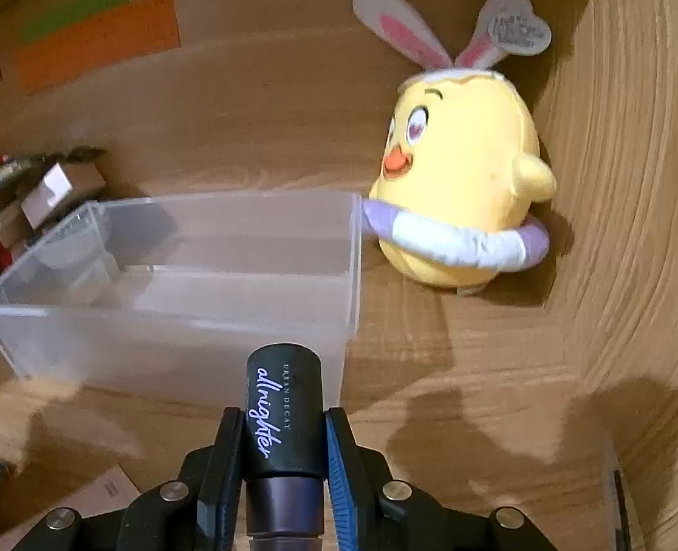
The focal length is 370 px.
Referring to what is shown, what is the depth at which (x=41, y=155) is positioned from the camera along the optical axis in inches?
13.03

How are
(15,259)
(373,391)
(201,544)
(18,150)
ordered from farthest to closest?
(18,150), (15,259), (373,391), (201,544)

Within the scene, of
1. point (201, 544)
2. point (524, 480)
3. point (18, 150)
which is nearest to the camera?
point (201, 544)

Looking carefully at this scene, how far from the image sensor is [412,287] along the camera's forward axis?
315mm

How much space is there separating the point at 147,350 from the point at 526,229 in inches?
9.96

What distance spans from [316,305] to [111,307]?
18.3 cm

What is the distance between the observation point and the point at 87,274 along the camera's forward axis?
300 mm

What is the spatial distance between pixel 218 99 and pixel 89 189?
167mm

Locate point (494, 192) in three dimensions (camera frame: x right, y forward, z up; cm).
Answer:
(10.4, 23.1, 5.7)

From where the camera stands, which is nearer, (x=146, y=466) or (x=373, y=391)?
(x=146, y=466)

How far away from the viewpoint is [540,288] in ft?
0.986

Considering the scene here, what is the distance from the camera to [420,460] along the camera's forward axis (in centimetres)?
18.2

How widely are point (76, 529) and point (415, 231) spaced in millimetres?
227

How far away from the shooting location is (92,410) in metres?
0.197

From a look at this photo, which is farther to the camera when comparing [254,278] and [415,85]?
[254,278]

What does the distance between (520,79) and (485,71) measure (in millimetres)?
83

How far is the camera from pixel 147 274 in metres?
0.330

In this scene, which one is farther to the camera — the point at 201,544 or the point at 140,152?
the point at 140,152

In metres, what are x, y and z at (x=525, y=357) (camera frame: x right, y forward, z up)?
(0.139, 0.247, -0.054)

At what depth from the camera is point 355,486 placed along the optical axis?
72 millimetres

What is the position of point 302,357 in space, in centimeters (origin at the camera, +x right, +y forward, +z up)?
(-1.1, 11.8, -2.6)

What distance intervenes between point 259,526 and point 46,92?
1.547 feet

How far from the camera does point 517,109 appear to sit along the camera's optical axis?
0.223 metres
